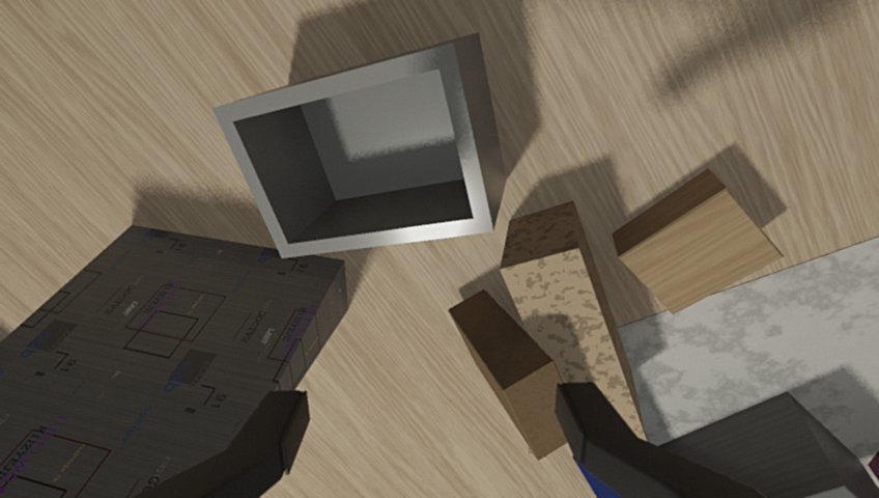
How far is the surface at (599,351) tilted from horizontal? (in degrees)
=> 0
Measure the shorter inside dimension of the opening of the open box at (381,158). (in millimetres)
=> 55
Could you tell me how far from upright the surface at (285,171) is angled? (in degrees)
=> 0
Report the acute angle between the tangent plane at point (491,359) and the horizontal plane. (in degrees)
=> 90
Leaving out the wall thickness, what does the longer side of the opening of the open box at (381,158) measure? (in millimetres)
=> 85
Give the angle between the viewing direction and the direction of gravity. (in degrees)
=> 32
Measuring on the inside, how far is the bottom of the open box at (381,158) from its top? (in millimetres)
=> 50
